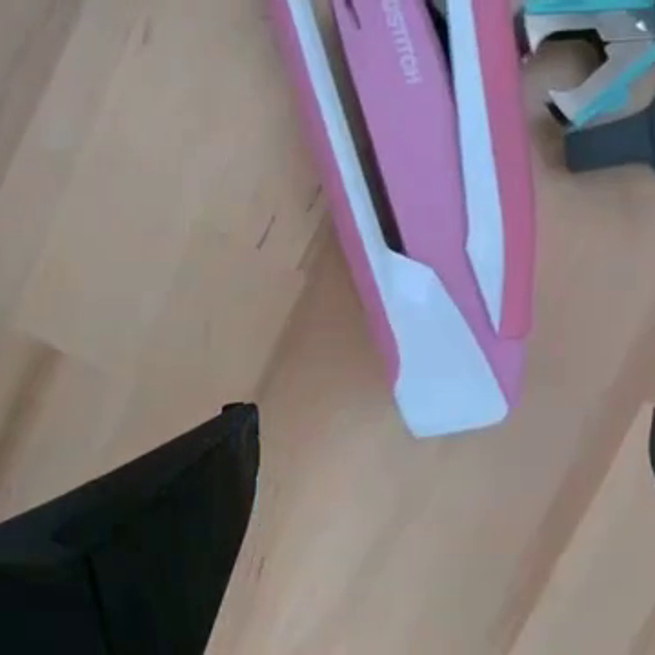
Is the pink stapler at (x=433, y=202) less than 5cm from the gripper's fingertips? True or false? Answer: False.
